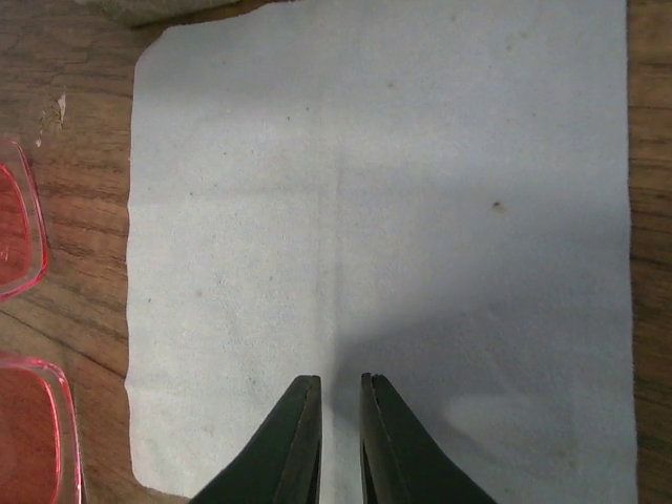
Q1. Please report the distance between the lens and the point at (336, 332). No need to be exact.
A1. around 10 centimetres

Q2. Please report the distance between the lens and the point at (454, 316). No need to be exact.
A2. around 9 centimetres

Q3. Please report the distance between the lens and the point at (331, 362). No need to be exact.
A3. around 10 centimetres

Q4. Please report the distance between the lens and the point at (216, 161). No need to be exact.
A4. around 12 centimetres

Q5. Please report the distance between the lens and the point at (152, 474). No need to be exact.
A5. around 13 centimetres

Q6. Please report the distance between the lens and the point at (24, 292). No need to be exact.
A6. around 16 centimetres

